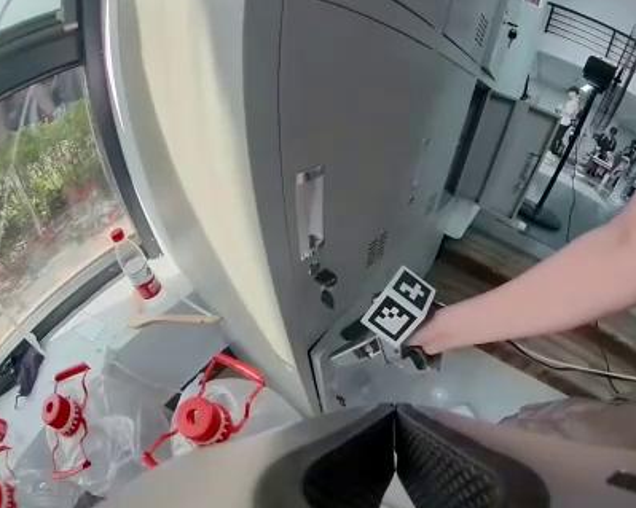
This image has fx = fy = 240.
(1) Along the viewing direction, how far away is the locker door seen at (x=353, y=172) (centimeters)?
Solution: About 29.6 centimeters.
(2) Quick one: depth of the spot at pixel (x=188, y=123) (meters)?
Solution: Its depth is about 0.231 meters.
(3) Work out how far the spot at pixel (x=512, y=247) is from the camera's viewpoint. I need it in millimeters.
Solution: 1095 millimeters, roughly.
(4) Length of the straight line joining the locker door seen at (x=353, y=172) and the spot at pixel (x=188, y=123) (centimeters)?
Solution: That's roughly 18.7 centimeters.
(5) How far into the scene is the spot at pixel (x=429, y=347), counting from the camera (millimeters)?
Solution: About 306 millimeters from the camera.
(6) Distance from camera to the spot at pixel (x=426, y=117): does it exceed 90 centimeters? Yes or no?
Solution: No.
